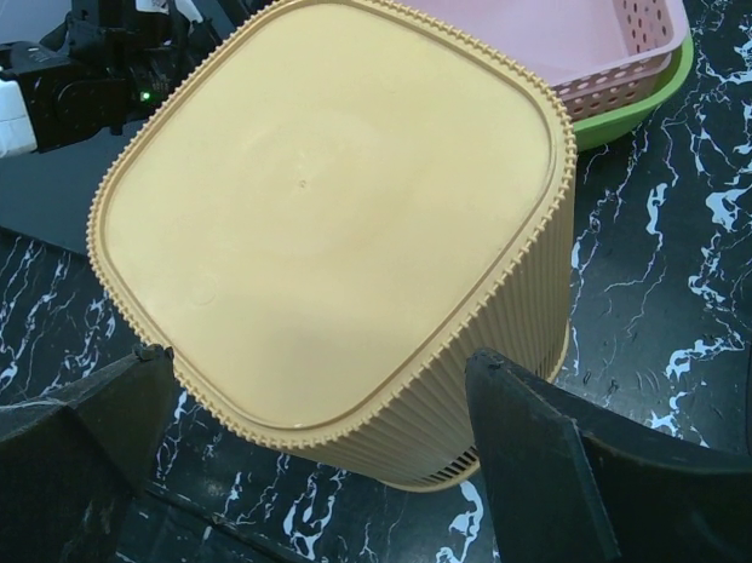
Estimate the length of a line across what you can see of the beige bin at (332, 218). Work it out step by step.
Physical span: about 19.6 cm
Opposite edges: (213, 413), (507, 60)
Span in pixels = sqrt((507 - 213)^2 + (413 - 60)^2) = 459 px
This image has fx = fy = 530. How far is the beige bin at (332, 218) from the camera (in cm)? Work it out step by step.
Depth = focal length * physical span / span in pixels = 530 * 19.6 / 459 = 22.6 cm
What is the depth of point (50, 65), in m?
0.365
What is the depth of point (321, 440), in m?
0.202
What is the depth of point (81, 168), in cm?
66.3
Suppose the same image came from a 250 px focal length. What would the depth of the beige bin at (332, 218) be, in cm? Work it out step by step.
Depth = focal length * physical span / span in pixels = 250 * 19.6 / 459 = 10.7 cm
